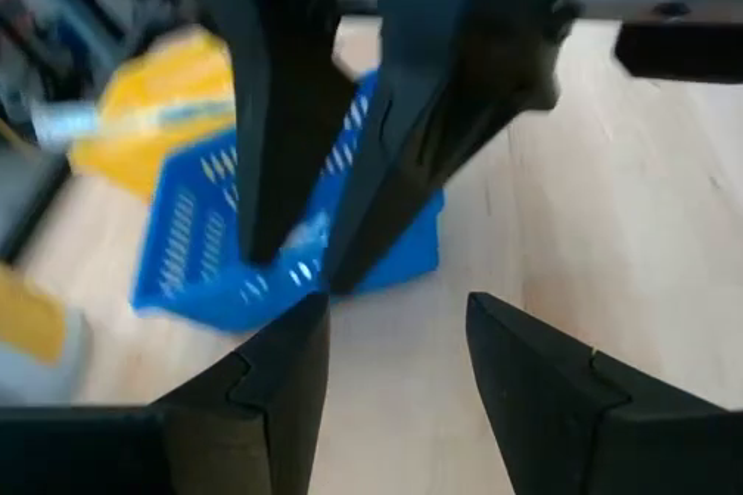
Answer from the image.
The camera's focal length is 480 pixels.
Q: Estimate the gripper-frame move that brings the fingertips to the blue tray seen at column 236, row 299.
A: 6.9 cm left, 5.2 cm down and 10.8 cm forward
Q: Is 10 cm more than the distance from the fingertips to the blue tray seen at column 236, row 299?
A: no
